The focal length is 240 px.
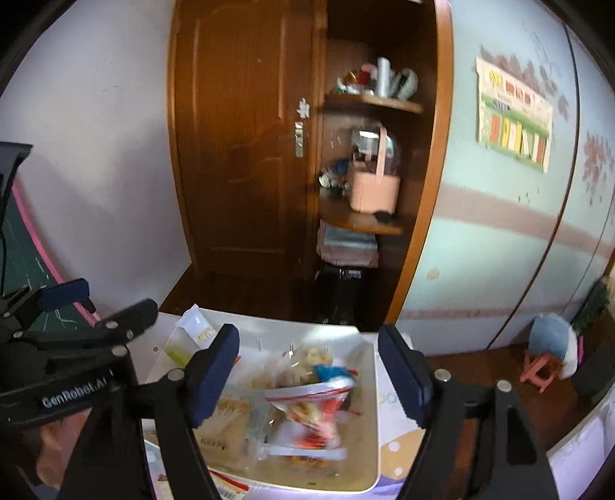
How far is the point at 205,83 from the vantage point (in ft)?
3.047

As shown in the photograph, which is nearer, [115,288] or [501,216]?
[501,216]

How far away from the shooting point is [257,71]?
90.2cm

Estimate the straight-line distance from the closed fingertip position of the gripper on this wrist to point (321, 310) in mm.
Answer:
1182

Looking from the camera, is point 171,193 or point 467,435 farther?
point 171,193

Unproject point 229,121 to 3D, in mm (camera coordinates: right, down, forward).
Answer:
(-436, -794, 1073)

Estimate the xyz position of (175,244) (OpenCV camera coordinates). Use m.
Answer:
(-0.883, -0.140, 1.385)

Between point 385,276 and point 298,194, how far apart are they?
68.9 cm

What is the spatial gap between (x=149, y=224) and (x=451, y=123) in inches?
56.77

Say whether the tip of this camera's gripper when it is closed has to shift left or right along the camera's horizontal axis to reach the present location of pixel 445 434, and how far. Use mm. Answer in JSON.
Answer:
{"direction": "right", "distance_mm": 42}

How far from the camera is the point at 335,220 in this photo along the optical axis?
796 millimetres

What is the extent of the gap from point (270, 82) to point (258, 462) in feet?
4.608

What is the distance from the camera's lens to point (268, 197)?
1.328 meters

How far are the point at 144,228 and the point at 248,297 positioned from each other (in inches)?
30.62

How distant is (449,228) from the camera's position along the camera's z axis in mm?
679

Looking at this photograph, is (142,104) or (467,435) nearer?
(467,435)

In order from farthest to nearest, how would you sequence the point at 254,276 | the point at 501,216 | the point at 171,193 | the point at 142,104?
the point at 254,276, the point at 171,193, the point at 142,104, the point at 501,216

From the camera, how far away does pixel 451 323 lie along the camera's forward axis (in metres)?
0.947

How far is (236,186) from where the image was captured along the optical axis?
1.300 metres

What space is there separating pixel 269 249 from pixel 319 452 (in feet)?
4.535

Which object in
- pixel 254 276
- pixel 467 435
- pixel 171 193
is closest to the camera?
pixel 467 435

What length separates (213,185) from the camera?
1297 mm

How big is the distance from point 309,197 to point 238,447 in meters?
1.251

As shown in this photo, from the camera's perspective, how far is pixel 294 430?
0.750 ft

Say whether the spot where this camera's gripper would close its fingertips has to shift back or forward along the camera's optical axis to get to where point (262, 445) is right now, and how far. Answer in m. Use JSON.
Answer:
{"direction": "forward", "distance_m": 0.097}

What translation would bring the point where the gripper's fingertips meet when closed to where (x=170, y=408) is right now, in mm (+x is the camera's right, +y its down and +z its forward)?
(-46, 10, -73)

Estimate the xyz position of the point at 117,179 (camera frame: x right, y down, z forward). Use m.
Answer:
(-0.893, -0.399, 0.776)
